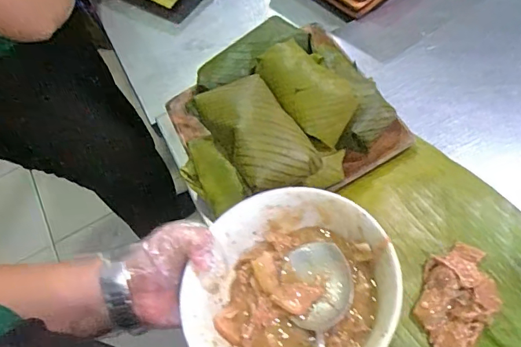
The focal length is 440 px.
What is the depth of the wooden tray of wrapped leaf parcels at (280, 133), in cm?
52.9
